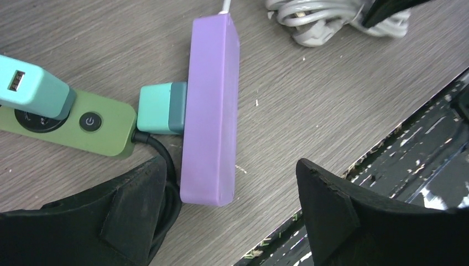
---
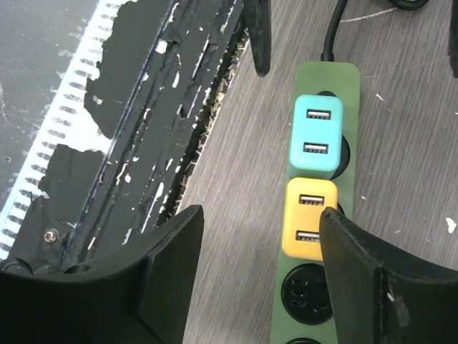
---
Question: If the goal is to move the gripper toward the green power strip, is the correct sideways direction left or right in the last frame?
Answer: right

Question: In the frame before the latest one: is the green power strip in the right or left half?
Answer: left

